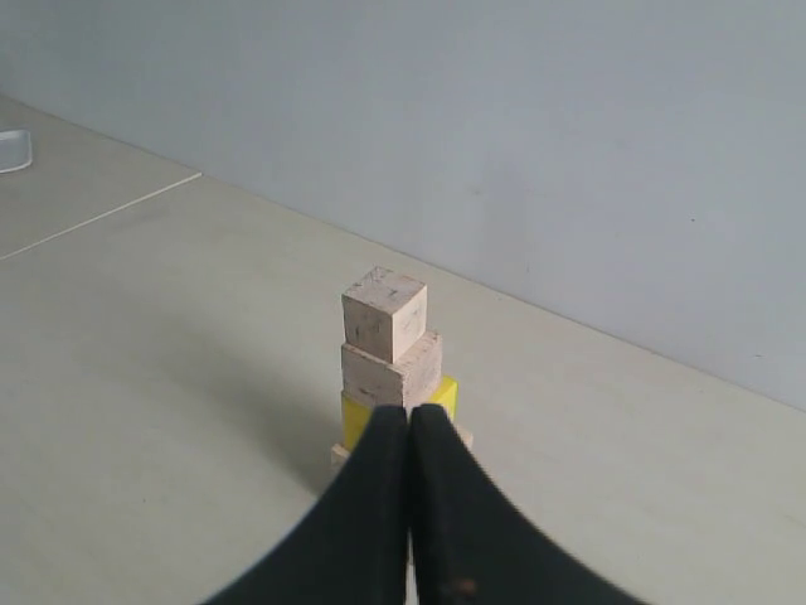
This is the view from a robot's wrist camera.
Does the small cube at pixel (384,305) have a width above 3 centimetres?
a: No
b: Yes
b
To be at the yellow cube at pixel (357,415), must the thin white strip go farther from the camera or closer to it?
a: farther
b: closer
b
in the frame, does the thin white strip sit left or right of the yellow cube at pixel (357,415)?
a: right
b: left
b
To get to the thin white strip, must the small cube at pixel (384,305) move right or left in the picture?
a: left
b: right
a
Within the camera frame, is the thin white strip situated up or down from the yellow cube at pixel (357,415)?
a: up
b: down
a
